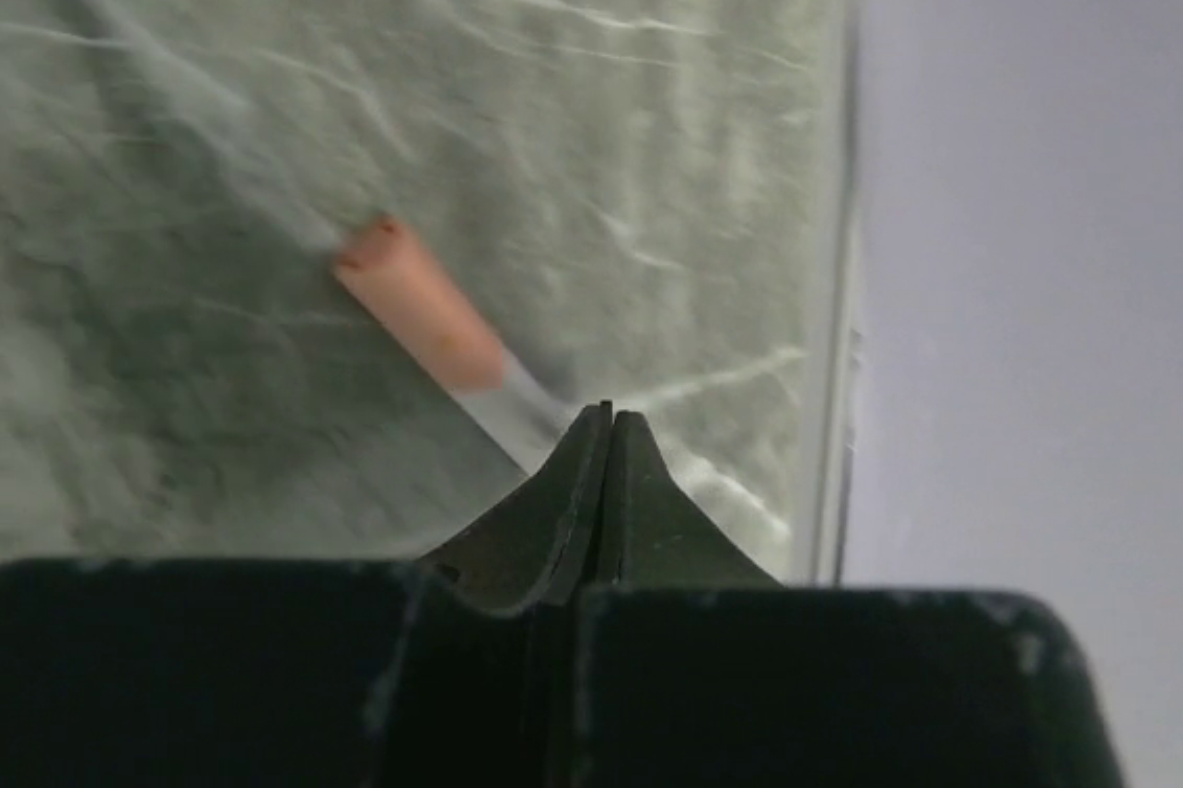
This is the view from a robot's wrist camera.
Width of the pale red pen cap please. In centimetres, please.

~1.2cm.

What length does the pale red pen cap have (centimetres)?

~3.4cm.

